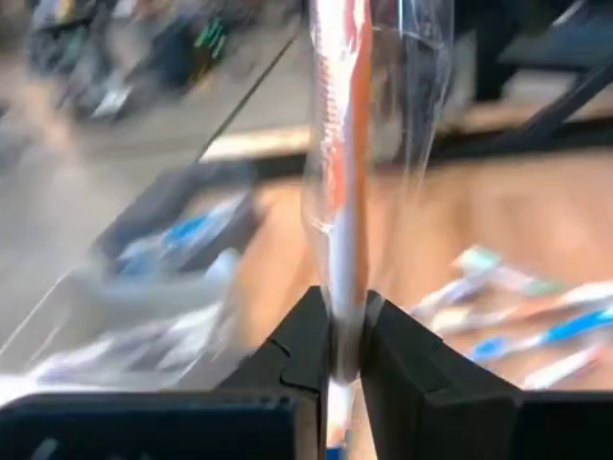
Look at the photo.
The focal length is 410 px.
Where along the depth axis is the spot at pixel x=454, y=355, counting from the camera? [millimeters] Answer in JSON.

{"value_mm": 69}

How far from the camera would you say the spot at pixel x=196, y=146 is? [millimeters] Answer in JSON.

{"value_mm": 3113}

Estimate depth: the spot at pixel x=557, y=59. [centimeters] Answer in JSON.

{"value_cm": 67.8}

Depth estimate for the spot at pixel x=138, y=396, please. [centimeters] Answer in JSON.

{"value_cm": 3.5}

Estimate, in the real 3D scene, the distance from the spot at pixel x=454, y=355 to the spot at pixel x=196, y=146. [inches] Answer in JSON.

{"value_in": 127.1}

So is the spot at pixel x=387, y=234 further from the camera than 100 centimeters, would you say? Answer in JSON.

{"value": false}

